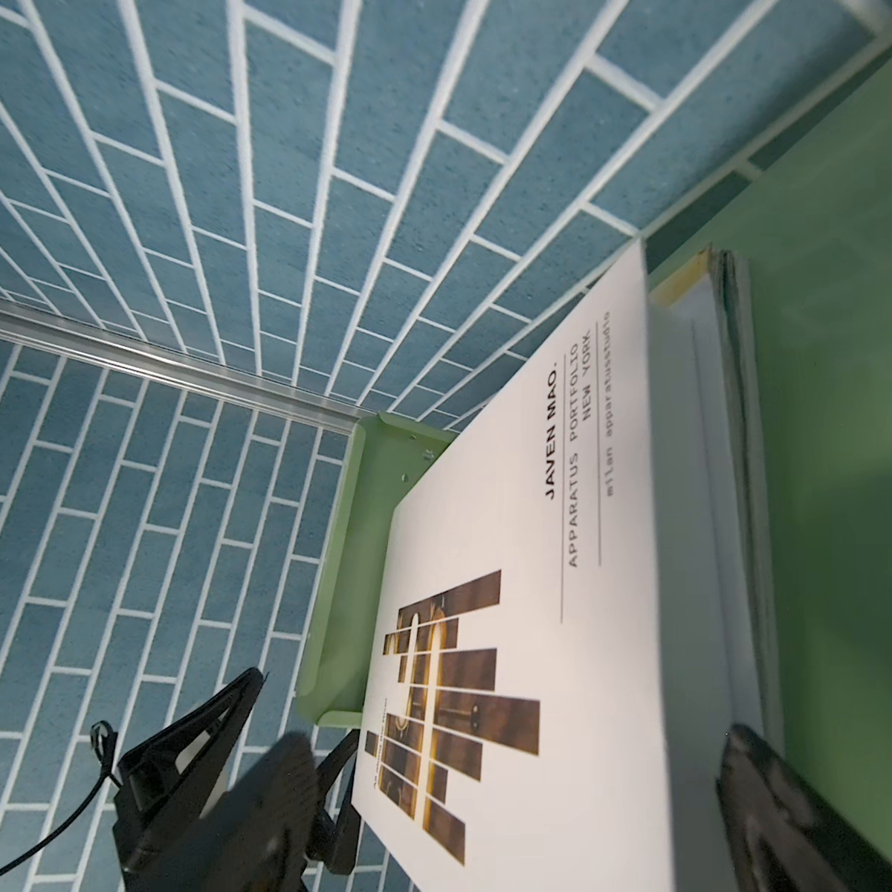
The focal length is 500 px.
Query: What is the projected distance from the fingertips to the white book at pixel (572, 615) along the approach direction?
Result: 1.4 inches
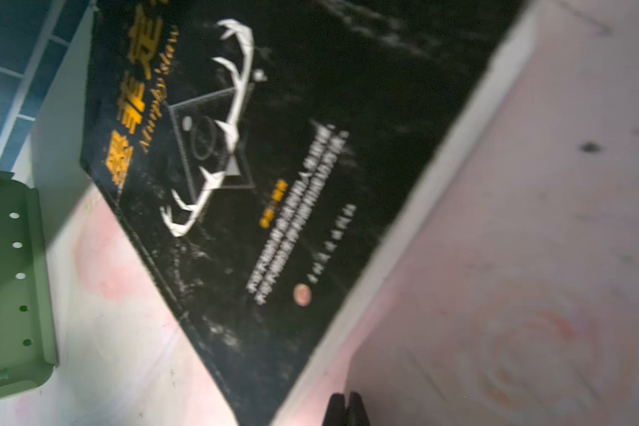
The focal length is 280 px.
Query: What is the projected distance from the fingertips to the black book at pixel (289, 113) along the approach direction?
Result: 1.6 inches
